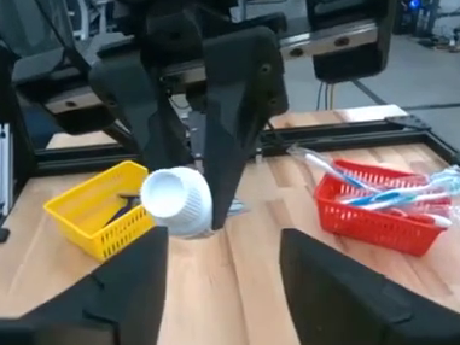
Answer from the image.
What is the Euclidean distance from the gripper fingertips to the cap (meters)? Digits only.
0.020
